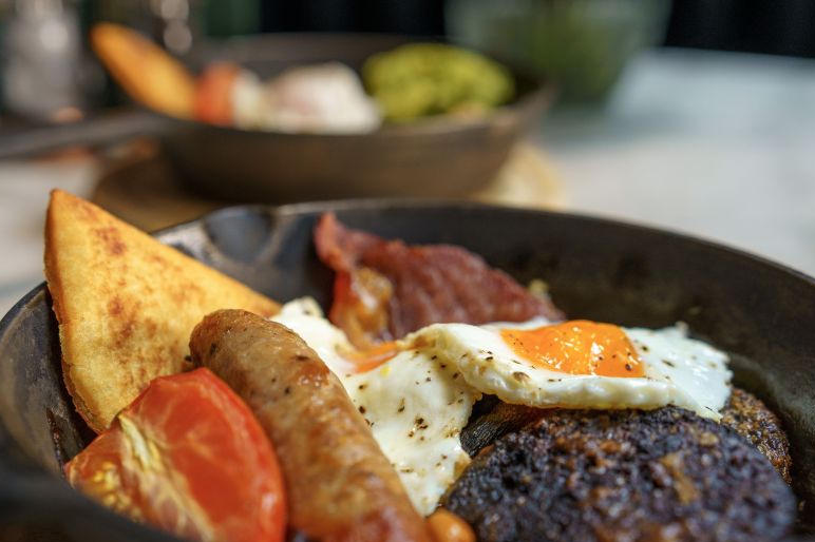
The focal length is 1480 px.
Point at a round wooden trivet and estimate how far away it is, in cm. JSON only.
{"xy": [175, 201], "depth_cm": 58.5}
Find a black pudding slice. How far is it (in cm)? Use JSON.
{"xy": [618, 491], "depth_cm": 31.3}
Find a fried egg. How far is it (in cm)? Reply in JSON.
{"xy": [506, 369], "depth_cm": 35.1}
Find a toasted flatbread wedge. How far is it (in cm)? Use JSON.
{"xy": [125, 305], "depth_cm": 36.6}
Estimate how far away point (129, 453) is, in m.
0.33
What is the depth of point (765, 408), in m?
0.37
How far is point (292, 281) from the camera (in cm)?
42.6
